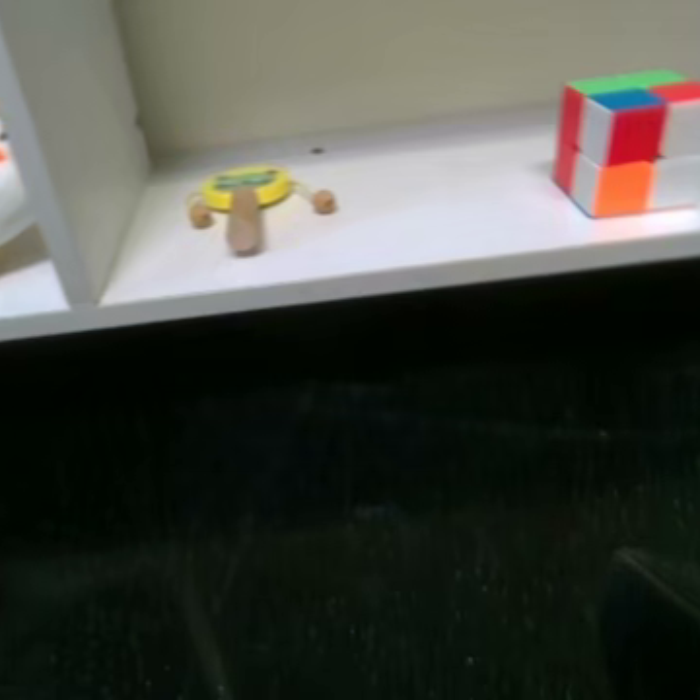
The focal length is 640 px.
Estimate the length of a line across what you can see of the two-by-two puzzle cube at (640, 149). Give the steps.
Physical span: about 6.6 cm
Opposite edges: (640, 72), (640, 212)
Span in pixels = 212 - 72 = 140 px
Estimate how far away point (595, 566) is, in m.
0.25
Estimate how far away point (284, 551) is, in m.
0.28
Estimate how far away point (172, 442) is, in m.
0.34
